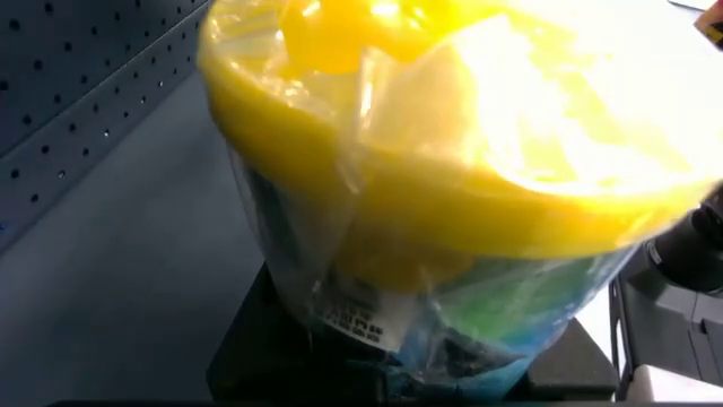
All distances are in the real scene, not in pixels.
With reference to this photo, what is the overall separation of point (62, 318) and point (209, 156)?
0.157 m

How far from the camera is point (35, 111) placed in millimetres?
240

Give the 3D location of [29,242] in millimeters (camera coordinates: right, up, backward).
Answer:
(-226, -21, -252)

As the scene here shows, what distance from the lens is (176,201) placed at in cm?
28.6

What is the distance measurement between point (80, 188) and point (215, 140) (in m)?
0.109

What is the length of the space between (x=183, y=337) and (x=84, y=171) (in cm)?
16.9

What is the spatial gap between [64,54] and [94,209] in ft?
0.356

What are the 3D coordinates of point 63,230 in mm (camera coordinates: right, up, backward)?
(-211, -13, -261)

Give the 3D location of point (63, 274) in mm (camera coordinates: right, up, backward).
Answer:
(-194, -41, -240)

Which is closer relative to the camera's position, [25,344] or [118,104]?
[25,344]

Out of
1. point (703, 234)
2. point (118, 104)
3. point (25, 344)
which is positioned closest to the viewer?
point (25, 344)

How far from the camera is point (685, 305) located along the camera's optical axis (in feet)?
1.442

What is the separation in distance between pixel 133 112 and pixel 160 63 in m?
0.057

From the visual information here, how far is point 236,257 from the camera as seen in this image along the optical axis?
25.9 cm

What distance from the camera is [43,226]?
261 mm

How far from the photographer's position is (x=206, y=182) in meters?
0.302

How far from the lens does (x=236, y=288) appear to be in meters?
0.244

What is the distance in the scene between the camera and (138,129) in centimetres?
33.6

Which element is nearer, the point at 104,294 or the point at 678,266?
the point at 104,294

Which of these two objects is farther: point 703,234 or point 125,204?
point 703,234

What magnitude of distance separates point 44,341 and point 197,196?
129 mm

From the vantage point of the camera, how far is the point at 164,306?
23.1 cm

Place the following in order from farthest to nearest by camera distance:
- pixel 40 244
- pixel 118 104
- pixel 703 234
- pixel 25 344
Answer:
1. pixel 703 234
2. pixel 118 104
3. pixel 40 244
4. pixel 25 344
